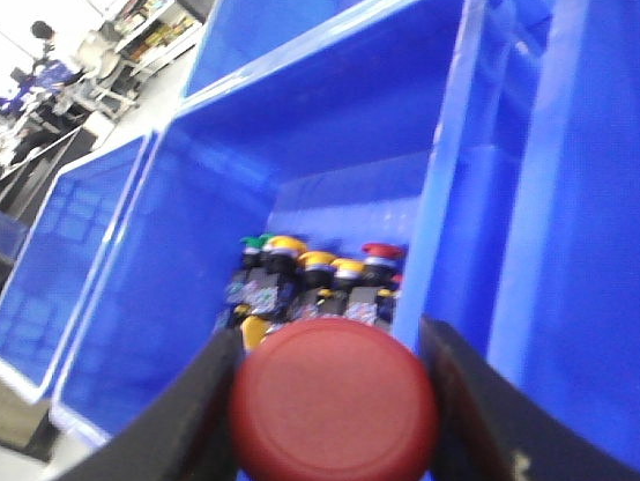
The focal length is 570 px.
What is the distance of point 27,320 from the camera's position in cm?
91.8

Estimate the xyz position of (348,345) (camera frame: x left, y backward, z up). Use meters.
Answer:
(-0.005, -0.103, -0.019)

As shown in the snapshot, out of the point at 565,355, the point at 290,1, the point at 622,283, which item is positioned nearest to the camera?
the point at 565,355

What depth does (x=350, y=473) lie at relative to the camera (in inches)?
3.48

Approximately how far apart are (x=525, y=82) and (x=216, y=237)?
0.416 metres

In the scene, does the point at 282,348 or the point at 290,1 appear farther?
the point at 290,1

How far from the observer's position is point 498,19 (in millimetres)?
299

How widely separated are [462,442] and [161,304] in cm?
55.2

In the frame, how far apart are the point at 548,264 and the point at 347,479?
0.152 metres

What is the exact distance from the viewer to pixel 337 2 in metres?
0.774

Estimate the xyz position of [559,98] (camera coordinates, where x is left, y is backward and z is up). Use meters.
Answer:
(-0.099, -0.234, 0.058)

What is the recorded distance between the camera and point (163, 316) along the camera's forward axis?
1.986 feet

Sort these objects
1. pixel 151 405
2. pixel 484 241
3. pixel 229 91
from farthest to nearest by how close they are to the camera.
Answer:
pixel 229 91
pixel 484 241
pixel 151 405

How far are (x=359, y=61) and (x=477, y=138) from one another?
16.5 cm

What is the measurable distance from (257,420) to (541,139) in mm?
186

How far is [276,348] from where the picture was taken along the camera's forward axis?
0.334 feet

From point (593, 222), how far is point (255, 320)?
0.383 m

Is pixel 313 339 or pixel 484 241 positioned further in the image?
pixel 484 241

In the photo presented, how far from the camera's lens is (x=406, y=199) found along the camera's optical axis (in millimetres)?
523

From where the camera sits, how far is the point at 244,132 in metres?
0.593

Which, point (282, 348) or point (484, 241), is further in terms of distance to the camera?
point (484, 241)

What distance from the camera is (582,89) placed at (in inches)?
9.30

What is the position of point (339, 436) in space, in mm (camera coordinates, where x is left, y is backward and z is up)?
(-3, -92, -31)
